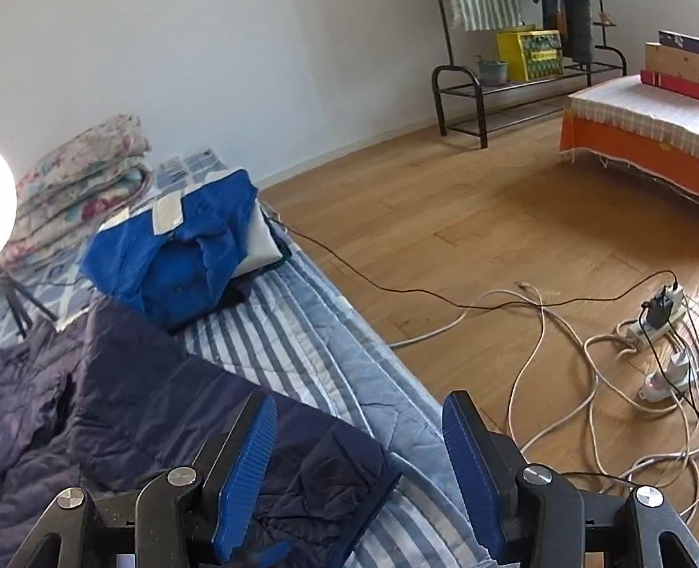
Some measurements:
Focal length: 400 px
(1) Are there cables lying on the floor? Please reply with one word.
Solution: Yes
(2) Is it the case that the point at (x=239, y=91) is closer to the camera than the wooden floor @ (x=496, y=229)?
Solution: no
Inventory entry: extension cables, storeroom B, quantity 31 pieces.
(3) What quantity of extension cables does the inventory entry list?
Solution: The entry lists 31 pieces.
(4) how far away is the point at (x=556, y=538) from the camera in this shot
Solution: Roughly 5.8 cm from the viewpoint.
(5) The navy puffer jacket @ (x=33, y=448) — depth?
Solution: The camera is 38.6 cm from the navy puffer jacket @ (x=33, y=448).
(6) What's the depth to the blue garment @ (x=174, y=262)?
Solution: Its depth is about 54.3 cm.
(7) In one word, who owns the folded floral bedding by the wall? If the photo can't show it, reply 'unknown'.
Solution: Unknown
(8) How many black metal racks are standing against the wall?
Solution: Just one rack.
